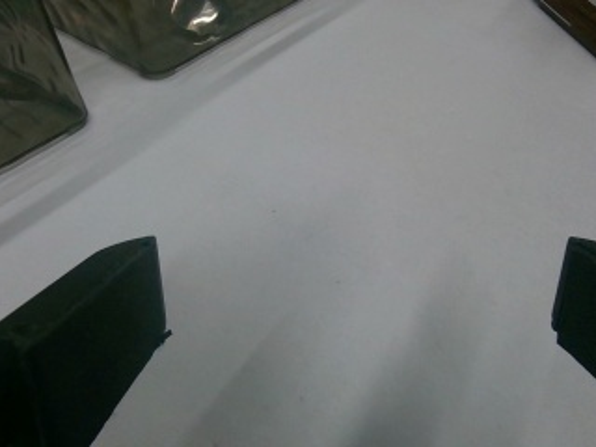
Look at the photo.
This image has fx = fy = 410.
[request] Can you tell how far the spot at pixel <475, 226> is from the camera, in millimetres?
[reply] 165 millimetres or so.
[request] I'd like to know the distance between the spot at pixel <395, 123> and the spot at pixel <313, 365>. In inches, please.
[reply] It's about 5.1 inches.
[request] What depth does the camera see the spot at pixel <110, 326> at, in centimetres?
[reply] 6.9 centimetres.
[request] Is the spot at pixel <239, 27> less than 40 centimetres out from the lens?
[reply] Yes.
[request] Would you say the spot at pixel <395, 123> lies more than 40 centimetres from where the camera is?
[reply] No.
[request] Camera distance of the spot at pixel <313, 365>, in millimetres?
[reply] 127 millimetres from the camera.
